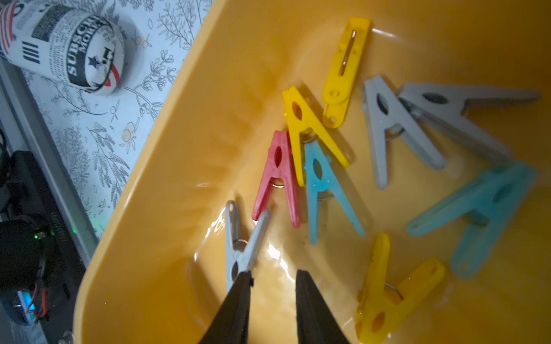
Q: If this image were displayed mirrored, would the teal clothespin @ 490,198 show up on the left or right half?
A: left
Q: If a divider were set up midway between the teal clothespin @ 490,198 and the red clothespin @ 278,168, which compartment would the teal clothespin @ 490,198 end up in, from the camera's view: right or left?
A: right
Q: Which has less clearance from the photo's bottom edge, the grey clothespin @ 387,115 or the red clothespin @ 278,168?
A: the red clothespin
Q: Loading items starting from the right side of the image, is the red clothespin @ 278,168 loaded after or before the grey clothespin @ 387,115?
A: after
